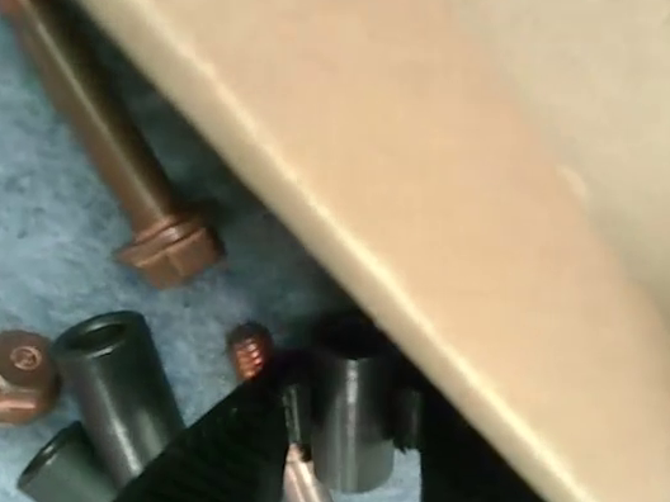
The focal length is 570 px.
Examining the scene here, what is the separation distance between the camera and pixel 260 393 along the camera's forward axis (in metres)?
0.11

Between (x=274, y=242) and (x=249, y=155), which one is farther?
(x=274, y=242)

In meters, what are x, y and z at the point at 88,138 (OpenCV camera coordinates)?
(-0.038, -0.017, 0.093)

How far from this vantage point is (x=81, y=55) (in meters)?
0.09

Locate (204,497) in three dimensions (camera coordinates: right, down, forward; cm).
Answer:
(-1.9, 3.6, 8.4)

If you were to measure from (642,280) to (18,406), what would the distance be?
0.12 meters

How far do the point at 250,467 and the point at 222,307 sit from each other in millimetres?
35

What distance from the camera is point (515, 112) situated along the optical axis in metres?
0.09

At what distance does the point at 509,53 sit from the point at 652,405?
2.22 inches

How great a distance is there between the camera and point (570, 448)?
59mm

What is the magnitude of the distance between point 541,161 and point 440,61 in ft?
0.08

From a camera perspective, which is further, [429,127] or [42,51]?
[42,51]

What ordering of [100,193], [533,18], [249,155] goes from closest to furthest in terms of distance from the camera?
[249,155], [533,18], [100,193]

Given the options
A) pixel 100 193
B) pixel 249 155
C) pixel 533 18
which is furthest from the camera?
pixel 100 193

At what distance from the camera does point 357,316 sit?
4.41 inches

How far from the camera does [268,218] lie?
0.11 m

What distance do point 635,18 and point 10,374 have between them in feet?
0.41

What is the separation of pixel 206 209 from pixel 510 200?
57 millimetres

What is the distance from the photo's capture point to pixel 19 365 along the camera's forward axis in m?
0.11

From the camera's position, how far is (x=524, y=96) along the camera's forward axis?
0.293 feet

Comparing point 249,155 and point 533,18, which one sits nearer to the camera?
point 249,155

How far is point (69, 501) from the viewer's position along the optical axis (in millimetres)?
121

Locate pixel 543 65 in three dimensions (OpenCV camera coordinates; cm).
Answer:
(3.2, -2.9, 8.8)
